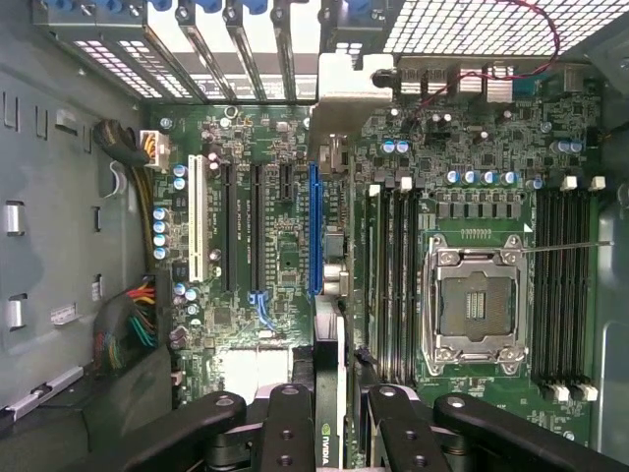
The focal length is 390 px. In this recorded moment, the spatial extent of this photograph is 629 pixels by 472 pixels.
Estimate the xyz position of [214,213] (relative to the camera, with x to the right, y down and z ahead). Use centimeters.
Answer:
(-7.0, -1.9, 27.3)

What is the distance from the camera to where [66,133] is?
0.19 m

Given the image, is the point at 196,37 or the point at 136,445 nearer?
the point at 136,445

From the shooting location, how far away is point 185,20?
0.16 m

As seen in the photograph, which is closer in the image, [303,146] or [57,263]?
[57,263]

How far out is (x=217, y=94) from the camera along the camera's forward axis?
0.26 m

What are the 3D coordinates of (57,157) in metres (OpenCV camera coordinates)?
(-0.121, -0.039, 0.181)

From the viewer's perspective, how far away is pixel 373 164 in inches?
10.78

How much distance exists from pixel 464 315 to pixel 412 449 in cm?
21.8

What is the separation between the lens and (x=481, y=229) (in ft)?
0.91

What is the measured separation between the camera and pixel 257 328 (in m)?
0.28

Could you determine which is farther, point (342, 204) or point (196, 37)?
point (342, 204)

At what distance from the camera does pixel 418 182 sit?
256mm

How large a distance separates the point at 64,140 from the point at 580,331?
347mm

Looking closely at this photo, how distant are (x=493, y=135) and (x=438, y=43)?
0.09 meters

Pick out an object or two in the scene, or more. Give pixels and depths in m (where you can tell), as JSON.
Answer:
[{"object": "motherboard", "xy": [266, 266], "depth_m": 0.275}, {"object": "gpu", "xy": [333, 325]}, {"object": "processor socket", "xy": [477, 306], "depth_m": 0.277}]

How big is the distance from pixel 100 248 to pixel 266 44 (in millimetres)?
144

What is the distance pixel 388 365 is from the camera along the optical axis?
277 mm
